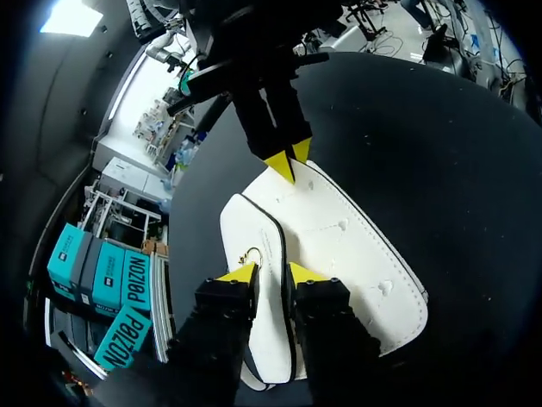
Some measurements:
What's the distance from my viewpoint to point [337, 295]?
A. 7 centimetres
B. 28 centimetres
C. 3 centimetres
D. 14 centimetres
A

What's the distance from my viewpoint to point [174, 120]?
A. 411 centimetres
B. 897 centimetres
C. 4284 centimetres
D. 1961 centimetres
A

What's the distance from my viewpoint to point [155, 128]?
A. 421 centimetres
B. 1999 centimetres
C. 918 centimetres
A

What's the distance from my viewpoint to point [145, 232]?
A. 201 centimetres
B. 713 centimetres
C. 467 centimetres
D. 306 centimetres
D

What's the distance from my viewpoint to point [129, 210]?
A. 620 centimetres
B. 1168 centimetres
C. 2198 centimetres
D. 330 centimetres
D

